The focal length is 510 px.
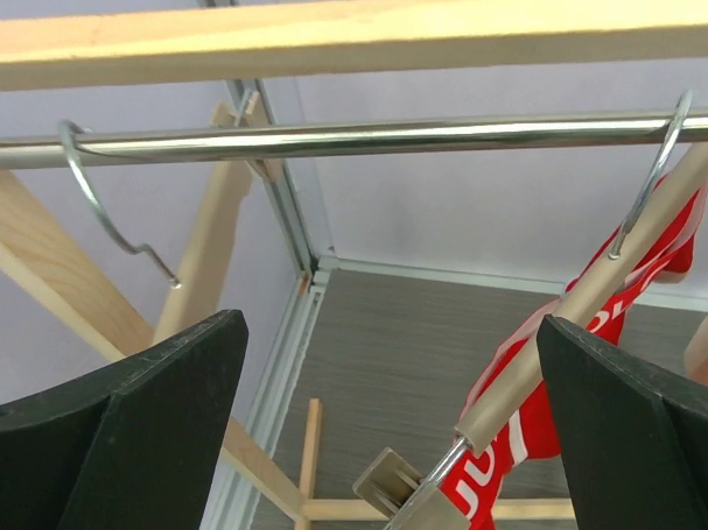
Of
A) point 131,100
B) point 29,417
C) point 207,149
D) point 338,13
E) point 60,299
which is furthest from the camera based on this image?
point 131,100

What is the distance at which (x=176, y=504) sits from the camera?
0.347 ft

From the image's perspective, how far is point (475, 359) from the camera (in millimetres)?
696

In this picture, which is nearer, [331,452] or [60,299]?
[60,299]

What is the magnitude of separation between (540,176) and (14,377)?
0.560m

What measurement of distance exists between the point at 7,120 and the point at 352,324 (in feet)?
1.682

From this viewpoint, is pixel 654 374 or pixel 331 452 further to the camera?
pixel 331 452

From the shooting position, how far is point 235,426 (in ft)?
1.234

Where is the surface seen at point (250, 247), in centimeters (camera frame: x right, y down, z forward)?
(-13.5, -2.3, 68.1)

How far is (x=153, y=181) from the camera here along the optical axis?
0.477 m

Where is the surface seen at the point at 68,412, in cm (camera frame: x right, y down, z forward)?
(-4.0, 2.1, 7.5)

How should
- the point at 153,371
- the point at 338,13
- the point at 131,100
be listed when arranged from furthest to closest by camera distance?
the point at 131,100
the point at 338,13
the point at 153,371

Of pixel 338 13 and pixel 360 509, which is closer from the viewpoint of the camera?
pixel 338 13

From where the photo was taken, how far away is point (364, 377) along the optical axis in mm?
704

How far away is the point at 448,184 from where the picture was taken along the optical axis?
0.664 metres

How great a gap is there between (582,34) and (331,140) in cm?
7.4

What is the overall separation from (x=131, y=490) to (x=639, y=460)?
88 mm

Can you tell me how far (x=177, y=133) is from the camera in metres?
0.162

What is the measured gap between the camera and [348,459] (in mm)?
641

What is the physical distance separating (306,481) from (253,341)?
0.205 meters

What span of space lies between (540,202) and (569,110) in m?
0.140

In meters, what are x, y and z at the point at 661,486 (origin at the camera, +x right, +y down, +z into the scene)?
(0.049, 0.036, 0.076)

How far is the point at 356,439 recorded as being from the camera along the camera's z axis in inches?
25.74
